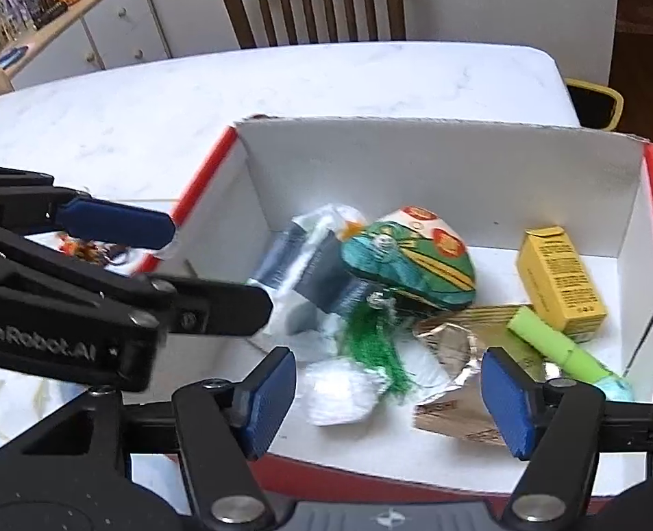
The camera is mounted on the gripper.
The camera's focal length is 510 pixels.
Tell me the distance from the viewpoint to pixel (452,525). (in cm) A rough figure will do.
5
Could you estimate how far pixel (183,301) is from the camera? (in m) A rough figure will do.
0.16
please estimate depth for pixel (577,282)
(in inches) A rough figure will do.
11
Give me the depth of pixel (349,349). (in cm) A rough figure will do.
33
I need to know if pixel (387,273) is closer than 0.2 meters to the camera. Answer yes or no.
No
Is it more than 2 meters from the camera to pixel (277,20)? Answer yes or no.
No
